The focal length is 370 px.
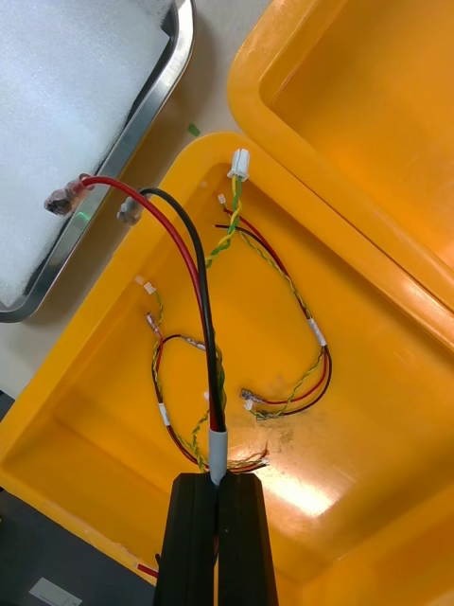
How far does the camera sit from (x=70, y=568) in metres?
1.454

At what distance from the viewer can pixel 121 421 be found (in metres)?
0.327

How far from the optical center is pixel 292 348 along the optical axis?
0.282 metres

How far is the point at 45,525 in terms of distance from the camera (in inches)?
54.82

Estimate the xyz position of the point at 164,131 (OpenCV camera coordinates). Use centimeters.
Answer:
(-3.6, -11.3, 24.4)

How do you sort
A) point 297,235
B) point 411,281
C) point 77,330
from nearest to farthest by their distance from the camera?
point 411,281
point 77,330
point 297,235

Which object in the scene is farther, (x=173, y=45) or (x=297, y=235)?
(x=297, y=235)

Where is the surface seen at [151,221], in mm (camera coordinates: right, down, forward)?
(-36, -43, 199)

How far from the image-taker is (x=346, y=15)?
208 mm

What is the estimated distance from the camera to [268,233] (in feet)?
0.838

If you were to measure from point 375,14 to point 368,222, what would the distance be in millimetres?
124

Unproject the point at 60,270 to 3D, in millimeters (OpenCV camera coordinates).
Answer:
(-109, -22, 254)

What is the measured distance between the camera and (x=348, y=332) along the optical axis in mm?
273

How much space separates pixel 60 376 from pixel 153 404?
0.098 meters

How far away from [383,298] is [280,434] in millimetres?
138

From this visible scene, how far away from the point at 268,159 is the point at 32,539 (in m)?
1.752

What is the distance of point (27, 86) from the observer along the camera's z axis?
0.239 meters

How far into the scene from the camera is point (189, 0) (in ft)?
0.623

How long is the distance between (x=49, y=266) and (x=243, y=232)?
0.134 m

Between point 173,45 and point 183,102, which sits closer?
point 173,45

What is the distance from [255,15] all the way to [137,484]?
368 millimetres

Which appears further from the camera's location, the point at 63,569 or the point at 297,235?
the point at 63,569

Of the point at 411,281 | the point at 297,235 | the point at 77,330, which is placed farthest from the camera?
the point at 297,235
